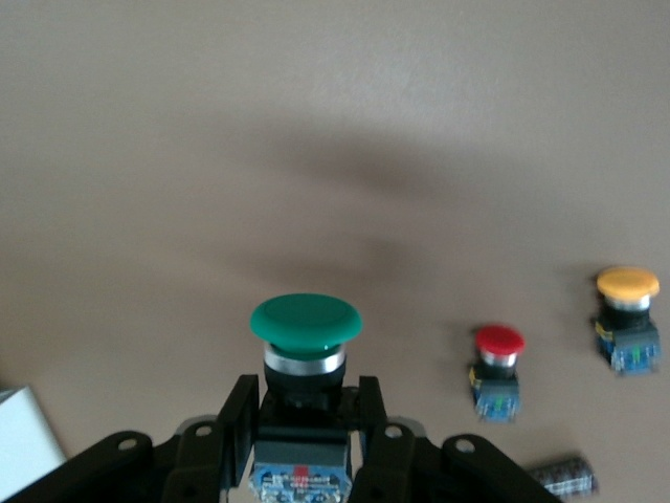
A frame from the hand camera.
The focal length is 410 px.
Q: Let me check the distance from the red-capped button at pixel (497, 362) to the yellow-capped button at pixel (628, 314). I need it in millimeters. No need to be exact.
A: ~105 mm.
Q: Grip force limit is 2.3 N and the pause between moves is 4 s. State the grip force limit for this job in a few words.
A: 2.3 N
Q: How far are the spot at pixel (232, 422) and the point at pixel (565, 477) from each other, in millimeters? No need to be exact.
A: ~380 mm.
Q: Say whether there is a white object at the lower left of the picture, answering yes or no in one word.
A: Yes
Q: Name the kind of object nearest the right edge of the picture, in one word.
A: Button
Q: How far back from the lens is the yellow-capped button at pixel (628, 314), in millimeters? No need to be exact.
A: ~310 mm.
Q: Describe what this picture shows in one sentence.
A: A black gripper is around a green-capped push button, with a red-capped button, a yellow-orange-capped button and a dark object to the right on a plain grayish-beige surface, and a white object at the lower left.
